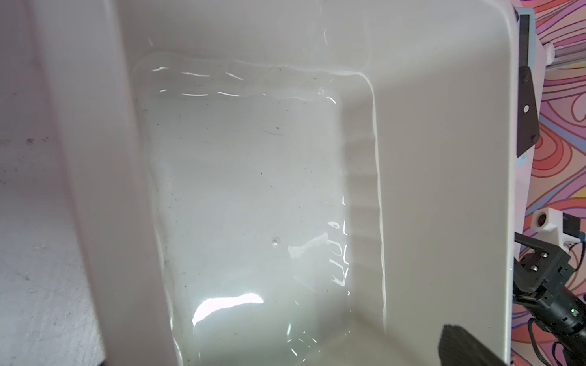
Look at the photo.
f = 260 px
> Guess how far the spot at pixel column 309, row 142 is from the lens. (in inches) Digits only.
10
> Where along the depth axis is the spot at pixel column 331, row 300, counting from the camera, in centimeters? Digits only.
27
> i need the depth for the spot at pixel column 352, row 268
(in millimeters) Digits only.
277
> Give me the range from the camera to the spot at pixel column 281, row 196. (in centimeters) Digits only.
23
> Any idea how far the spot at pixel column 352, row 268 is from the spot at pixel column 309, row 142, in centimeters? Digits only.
13
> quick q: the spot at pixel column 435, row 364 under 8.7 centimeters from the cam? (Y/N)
N
